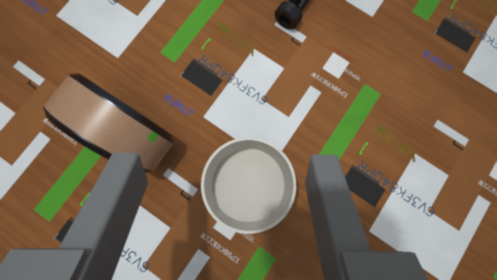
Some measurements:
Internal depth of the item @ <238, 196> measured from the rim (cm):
3.8
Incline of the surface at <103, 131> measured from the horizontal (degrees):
22
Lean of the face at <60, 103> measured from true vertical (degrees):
69
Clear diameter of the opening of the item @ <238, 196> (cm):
6.6
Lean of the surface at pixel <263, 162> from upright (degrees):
90
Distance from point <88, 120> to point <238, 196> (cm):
12.9
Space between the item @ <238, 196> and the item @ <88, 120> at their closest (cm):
3.1
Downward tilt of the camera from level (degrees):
81
